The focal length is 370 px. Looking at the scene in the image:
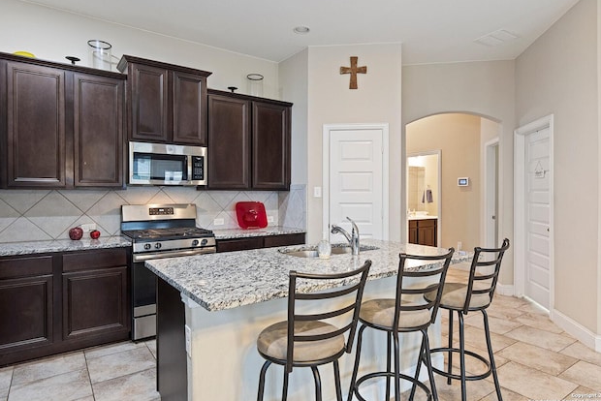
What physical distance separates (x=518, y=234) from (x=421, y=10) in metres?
3.03

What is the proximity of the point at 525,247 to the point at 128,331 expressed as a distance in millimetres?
4651

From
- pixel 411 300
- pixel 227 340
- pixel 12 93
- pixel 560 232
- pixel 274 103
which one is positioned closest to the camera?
pixel 227 340

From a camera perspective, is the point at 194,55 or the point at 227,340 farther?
the point at 194,55

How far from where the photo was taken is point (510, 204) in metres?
4.81

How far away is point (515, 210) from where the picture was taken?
4732mm

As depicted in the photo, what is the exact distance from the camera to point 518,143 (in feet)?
15.4

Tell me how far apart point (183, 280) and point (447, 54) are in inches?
173

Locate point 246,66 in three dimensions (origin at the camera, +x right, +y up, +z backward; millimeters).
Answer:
(-693, 1733, -4754)

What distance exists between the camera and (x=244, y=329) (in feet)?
6.13

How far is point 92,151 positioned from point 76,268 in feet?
3.46

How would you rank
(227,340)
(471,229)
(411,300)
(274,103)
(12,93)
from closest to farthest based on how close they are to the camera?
(227,340) → (411,300) → (12,93) → (274,103) → (471,229)

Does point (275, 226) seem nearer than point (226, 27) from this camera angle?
No

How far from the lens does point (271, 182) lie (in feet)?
15.1

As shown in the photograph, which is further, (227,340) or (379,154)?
(379,154)

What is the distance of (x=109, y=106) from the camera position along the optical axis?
135 inches

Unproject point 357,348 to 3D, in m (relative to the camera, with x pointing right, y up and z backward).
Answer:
(0.32, -0.82, -2.06)

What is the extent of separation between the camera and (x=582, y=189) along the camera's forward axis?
11.1ft

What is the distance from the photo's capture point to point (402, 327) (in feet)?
6.42

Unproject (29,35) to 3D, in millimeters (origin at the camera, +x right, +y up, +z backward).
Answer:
(-2491, 1520, -3396)

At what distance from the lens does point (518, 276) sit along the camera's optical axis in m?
4.74

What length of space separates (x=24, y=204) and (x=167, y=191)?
1267mm

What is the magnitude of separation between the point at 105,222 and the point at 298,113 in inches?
98.0
